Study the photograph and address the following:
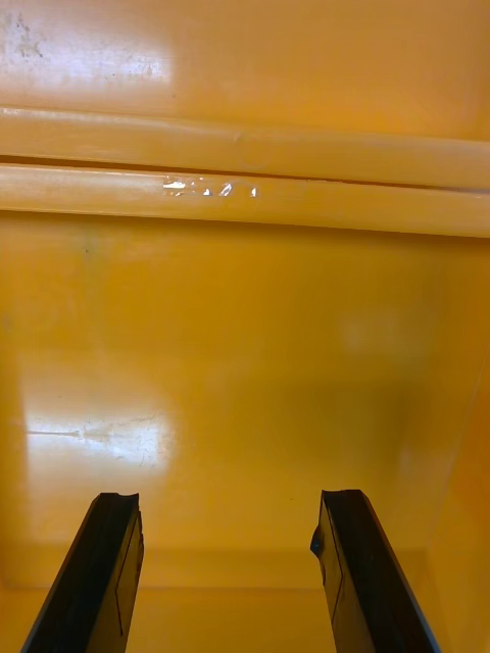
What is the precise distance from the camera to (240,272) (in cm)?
21.0

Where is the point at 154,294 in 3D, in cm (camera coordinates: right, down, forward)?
(-4.3, -1.2, 21.3)

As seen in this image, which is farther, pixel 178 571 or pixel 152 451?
pixel 178 571

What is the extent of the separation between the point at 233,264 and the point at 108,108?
0.304ft

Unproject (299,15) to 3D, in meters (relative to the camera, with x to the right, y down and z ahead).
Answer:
(0.028, -0.130, 0.171)

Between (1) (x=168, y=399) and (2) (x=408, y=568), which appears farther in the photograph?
(2) (x=408, y=568)

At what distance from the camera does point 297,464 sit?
254 millimetres

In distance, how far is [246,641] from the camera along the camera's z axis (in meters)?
0.272

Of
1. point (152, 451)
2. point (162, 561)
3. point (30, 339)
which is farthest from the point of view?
point (162, 561)

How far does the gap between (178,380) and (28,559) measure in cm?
18.2

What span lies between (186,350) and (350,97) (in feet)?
0.491

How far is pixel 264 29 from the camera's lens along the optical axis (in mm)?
172

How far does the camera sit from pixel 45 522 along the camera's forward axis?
267 millimetres

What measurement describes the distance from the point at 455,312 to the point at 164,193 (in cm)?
17.3

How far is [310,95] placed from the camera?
0.182 metres

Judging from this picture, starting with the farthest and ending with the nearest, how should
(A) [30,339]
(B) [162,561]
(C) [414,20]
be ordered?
(B) [162,561], (A) [30,339], (C) [414,20]

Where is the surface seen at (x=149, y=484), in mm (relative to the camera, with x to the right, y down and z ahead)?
(-55, 108, 257)

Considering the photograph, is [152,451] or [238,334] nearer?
[238,334]

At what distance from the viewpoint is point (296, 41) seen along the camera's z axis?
0.174m

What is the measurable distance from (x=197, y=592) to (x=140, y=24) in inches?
13.74

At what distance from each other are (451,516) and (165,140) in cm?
28.2

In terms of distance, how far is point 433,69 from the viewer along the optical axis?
0.587ft

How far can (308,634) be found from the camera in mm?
276
